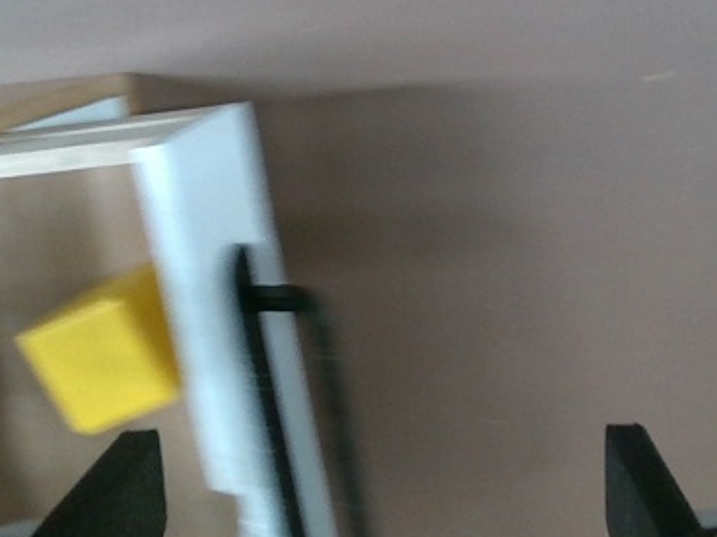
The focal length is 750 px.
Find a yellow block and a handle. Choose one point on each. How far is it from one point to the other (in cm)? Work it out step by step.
Yellow block: pixel (100, 355), depth ≈ 31.3 cm
Handle: pixel (259, 298), depth ≈ 30.8 cm
Gap across the image ≈ 7.2 cm
Depth gap = 31.3 - 30.8 = 0.5 cm
Straight-line distance = √(gap across the image² + depth gap²) = √(7.2² + 0.5²) = 7.2 cm
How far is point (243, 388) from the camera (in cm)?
30.6
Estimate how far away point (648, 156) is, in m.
0.427
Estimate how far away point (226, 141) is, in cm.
32.6
